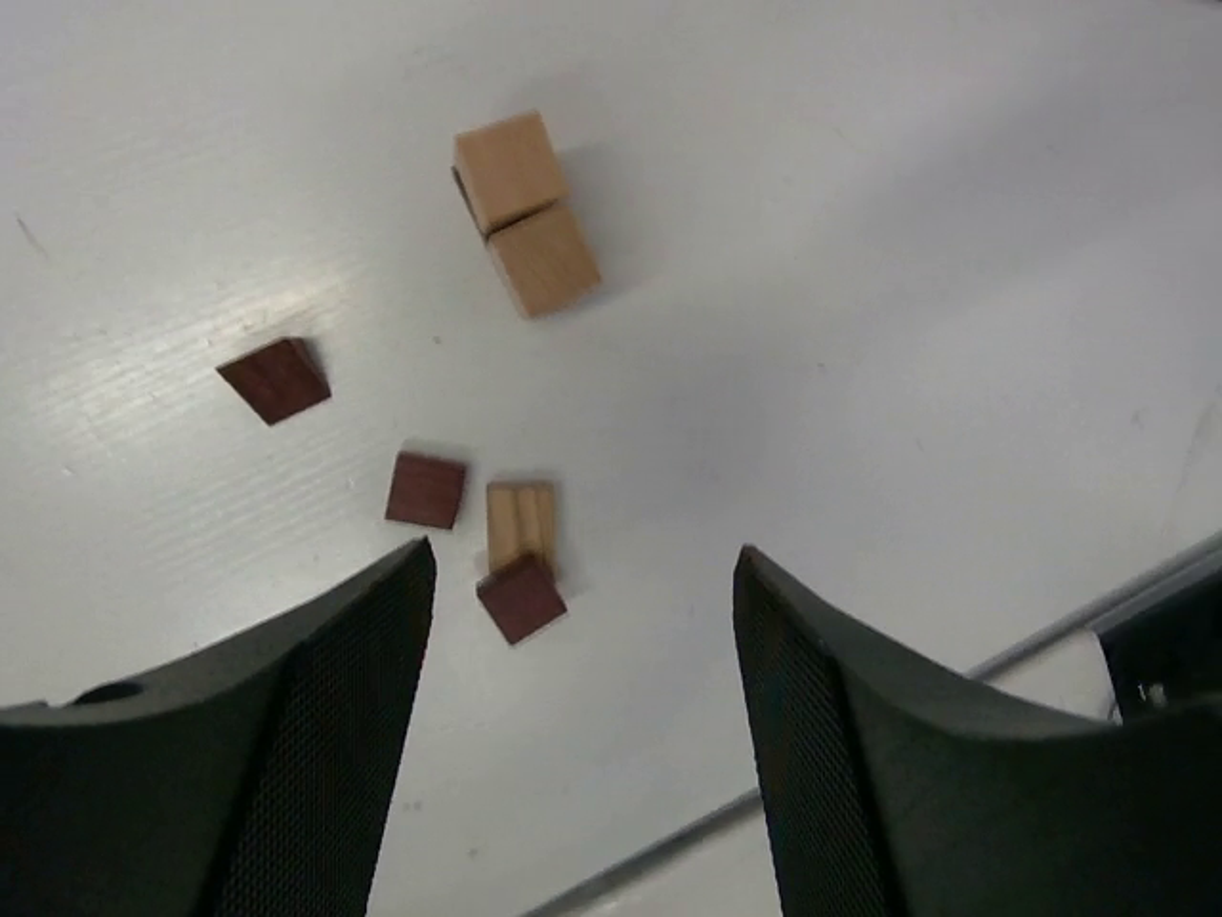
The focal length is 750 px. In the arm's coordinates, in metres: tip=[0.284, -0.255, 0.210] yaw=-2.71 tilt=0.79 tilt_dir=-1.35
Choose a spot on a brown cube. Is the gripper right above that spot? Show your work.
Brown cube: at (277, 381)
Going straight down, the gripper lands at: (512, 452)
Error right in the picture ≈ -0.096 m
Error up in the picture ≈ 0.032 m
Picture right, in the arm's axes = (cos(yaw), sin(yaw)) = (cos(-2.71), sin(-2.71)) = (-0.908, -0.418)
Picture up, in the arm's axes = (-sin(yaw), cos(yaw)) = (0.418, -0.908)
Move = error right * picture right + error up * picture up = -0.096 * (-0.908, -0.418) + 0.032 * (0.418, -0.908) = (0.101, 0.011) m
Target = tip + move = (0.284, -0.255) + (0.101, 0.011) = (0.385, -0.244) m
Length of the move = sqrt(0.101^2 + 0.011^2) = 0.102 m
Lined up (within 0.02 m)? 0.102 >= 0.02, so no
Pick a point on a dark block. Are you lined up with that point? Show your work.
Dark block: at (520, 597)
Going straight down, the gripper lands at: (512, 452)
Error right in the picture ≈ 0.001 m
Error up in the picture ≈ -0.061 m
Picture right, in the arm's axes = (cos(yaw), sin(yaw)) = (cos(-2.71), sin(-2.71)) = (-0.908, -0.418)
Picture up, in the arm's axes = (-sin(yaw), cos(yaw)) = (0.418, -0.908)
Move = error right * picture right + error up * picture up = 0.001 * (-0.908, -0.418) + (-0.061) * (0.418, -0.908) = (-0.026, 0.055) m
Target = tip + move = (0.284, -0.255) + (-0.026, 0.055) = (0.258, -0.200) m
Length of the move = sqrt((-0.026)^2 + 0.055^2) = 0.061 m
Lined up (within 0.02 m)? 0.061 >= 0.02, so no
